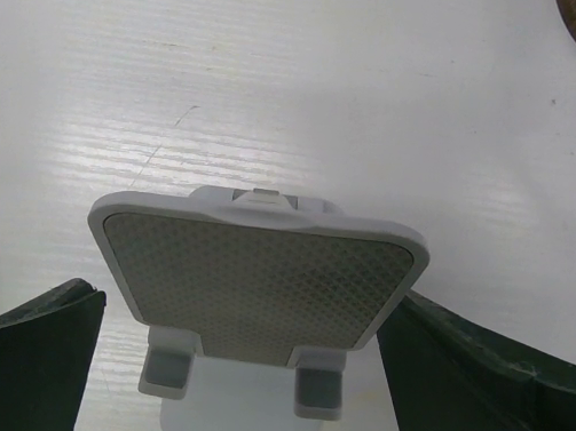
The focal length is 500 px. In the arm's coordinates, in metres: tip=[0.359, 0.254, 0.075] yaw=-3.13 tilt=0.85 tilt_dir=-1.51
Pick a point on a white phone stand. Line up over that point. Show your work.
White phone stand: pixel (258, 282)
Spot straight below the gripper: (236, 294)
Offset right in the picture ~ 0.007 m
Offset up in the picture ~ 0.009 m
Picture right, in the arm's axes = (cos(yaw), sin(yaw)) = (cos(-3.13), sin(-3.13)) = (-1.000, -0.012)
Picture up, in the arm's axes = (-sin(yaw), cos(yaw)) = (0.012, -1.000)
Move = offset right * picture right + offset up * picture up = 0.007 * (-1.000, -0.012) + 0.009 * (0.012, -1.000) = (-0.007, -0.009) m
New position = tip + move = (0.359, 0.254) + (-0.007, -0.009) = (0.352, 0.245) m
Length of the move = sqrt((-0.007)**2 + (-0.009)**2) = 0.011 m
Lined up already (within 0.02 m)? 0.011 < 0.02, so yes
